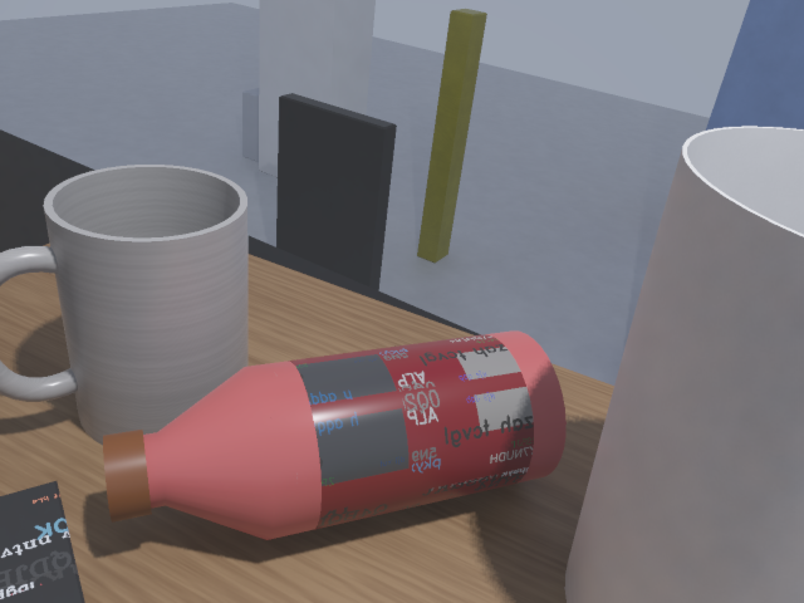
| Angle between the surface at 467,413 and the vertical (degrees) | 43° |
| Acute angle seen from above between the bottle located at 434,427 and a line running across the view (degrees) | 22° |
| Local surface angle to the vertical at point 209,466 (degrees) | 32° |
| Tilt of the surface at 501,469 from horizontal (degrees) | 87° |
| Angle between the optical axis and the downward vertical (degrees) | 59° |
